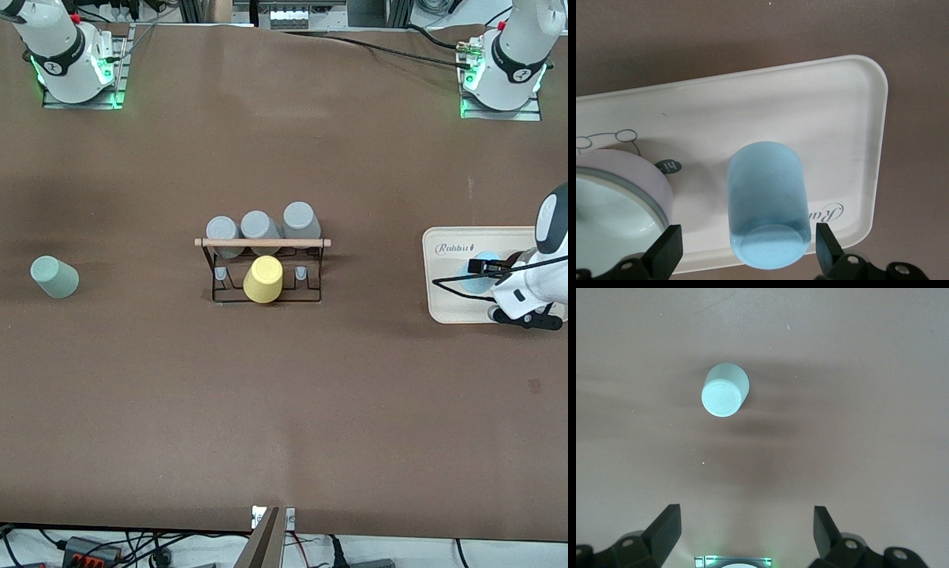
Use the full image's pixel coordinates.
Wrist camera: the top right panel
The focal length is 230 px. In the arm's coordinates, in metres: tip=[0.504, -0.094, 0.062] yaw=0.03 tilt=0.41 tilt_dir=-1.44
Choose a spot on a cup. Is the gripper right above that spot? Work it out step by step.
Cup: at (768, 204)
Spot straight below the gripper: (750, 228)
Offset right in the image ≈ 0.014 m
Offset up in the image ≈ 0.027 m
Image right, in the arm's axes = (cos(yaw), sin(yaw)) = (cos(0.03), sin(0.03)) = (1.000, 0.030)
Image up, in the arm's axes = (-sin(yaw), cos(yaw)) = (-0.030, 1.000)
Move = offset right × image right + offset up × image up = 0.014 × (1.000, 0.030) + 0.027 × (-0.030, 1.000) = (0.013, 0.027) m
Target = tip + move = (0.504, -0.094) + (0.013, 0.027) = (0.517, -0.067) m
Distance to move = √(0.013² + 0.027²) = 0.030 m
Lined up (within 0.02 m)? 0.030 ≥ 0.02, so no
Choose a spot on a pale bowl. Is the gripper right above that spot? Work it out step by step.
Pale bowl: at (617, 204)
Spot straight below the gripper: (750, 228)
Offset right in the image ≈ -0.127 m
Offset up in the image ≈ -0.016 m, after correcting for the viewing angle (in raw pixels, the point is above the landing spot)
Image right, in the arm's axes = (cos(yaw), sin(yaw)) = (cos(0.03), sin(0.03)) = (1.000, 0.030)
Image up, in the arm's axes = (-sin(yaw), cos(yaw)) = (-0.030, 1.000)
Move = offset right × image right + offset up × image up = -0.127 × (1.000, 0.030) + (-0.016) × (-0.030, 1.000) = (-0.127, -0.020) m
Target = tip + move = (0.504, -0.094) + (-0.127, -0.020) = (0.377, -0.114) m
Distance to move = √((-0.127)² + (-0.020)²) = 0.129 m
Lined up (within 0.02 m)? 0.129 ≥ 0.02, so no
